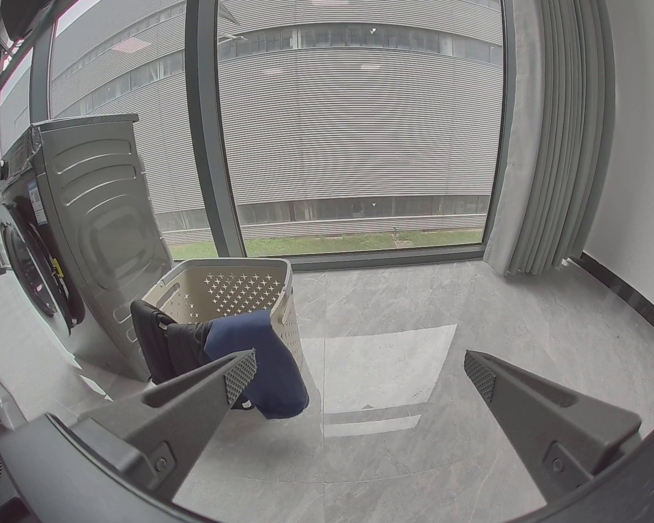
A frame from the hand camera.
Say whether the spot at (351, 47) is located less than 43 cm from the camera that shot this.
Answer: No.
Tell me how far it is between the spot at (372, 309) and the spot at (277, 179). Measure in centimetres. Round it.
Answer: The distance is about 74 cm.
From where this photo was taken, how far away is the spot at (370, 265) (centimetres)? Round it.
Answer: 120 cm.
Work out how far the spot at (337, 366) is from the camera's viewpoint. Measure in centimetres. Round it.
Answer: Around 71 cm.
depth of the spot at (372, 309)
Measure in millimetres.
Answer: Approximately 927 mm.
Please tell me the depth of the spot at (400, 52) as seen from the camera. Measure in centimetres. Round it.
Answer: 73 cm from the camera.
